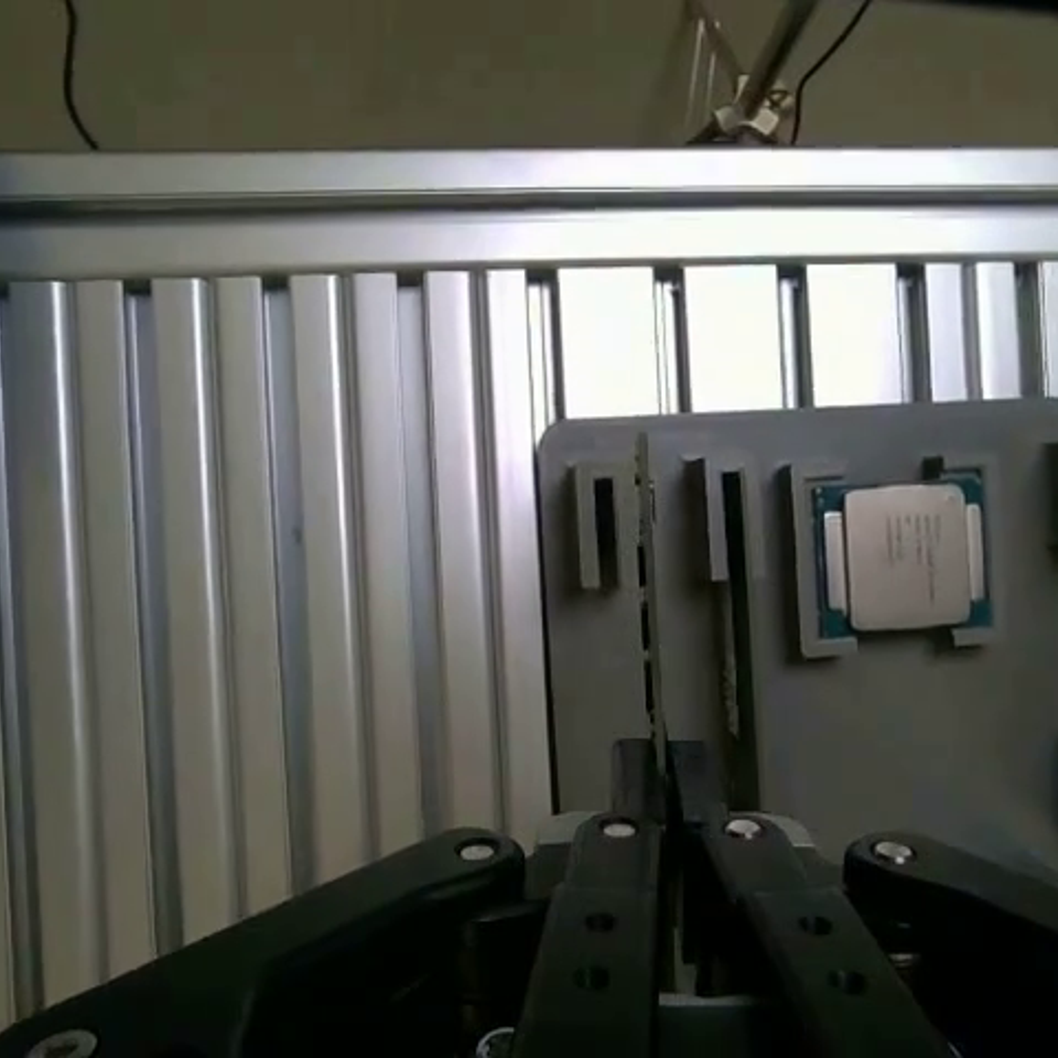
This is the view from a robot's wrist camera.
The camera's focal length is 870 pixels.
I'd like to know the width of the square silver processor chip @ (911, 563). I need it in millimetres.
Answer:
38 mm
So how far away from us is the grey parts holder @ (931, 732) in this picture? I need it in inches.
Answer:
10.5 in
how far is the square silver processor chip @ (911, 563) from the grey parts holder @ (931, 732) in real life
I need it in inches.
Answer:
2.2 in
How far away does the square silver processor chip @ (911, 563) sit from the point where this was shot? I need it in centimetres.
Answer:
25.2 cm
